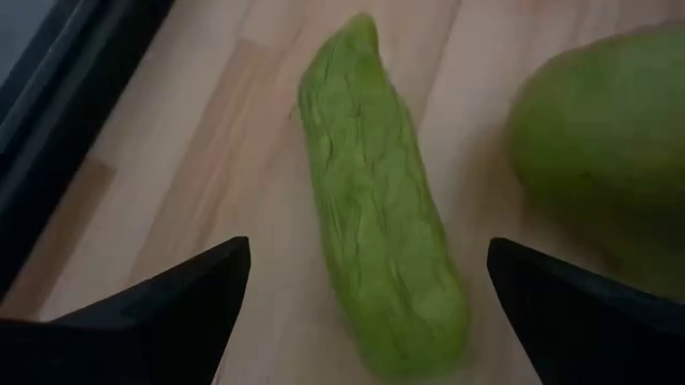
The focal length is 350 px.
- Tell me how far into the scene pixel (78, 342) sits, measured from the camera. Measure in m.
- Roughly 0.044 metres.
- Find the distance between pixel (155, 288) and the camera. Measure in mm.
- 68 millimetres, roughly.
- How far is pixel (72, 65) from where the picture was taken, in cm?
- Around 13.1 centimetres.
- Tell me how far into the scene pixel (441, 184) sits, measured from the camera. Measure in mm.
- Pixel (441, 184) sits about 133 millimetres away.
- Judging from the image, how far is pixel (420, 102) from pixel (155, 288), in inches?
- Somewhere around 4.5 inches.
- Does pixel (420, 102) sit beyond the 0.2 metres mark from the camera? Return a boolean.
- false
